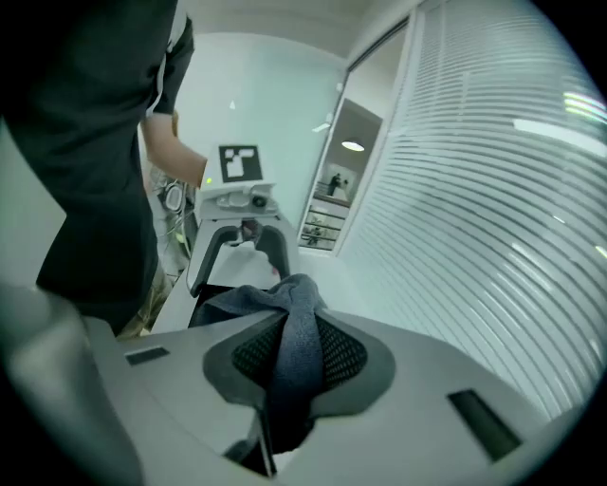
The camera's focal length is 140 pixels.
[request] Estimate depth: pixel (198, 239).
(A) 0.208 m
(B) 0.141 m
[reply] (B) 0.141 m
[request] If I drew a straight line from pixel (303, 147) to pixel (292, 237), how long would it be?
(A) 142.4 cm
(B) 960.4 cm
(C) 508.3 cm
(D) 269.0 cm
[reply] (A) 142.4 cm
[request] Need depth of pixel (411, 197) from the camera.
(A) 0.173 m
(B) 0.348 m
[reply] (B) 0.348 m
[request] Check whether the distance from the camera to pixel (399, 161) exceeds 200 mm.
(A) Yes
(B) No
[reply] (A) Yes
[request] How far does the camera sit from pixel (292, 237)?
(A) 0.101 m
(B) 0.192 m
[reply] (B) 0.192 m
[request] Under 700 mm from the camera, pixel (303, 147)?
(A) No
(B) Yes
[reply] (A) No
